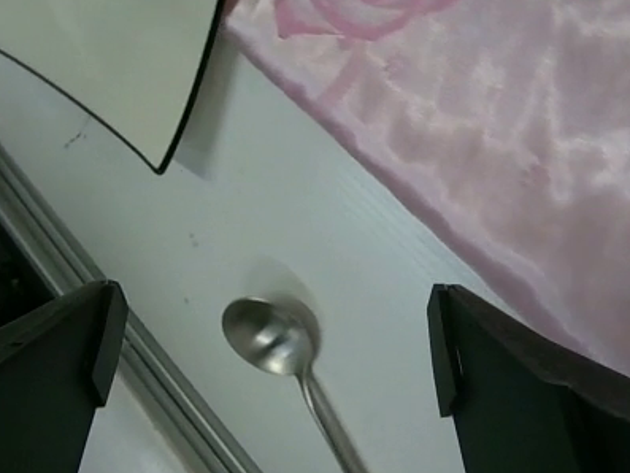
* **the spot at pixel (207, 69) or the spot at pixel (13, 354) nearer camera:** The spot at pixel (13, 354).
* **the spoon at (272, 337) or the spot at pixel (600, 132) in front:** The spot at pixel (600, 132).
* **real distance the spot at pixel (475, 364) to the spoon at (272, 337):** 0.21 metres.
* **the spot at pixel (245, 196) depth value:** 0.33 metres.
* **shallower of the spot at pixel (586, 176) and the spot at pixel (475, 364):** The spot at pixel (475, 364).
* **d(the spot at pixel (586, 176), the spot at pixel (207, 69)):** 0.20 metres.
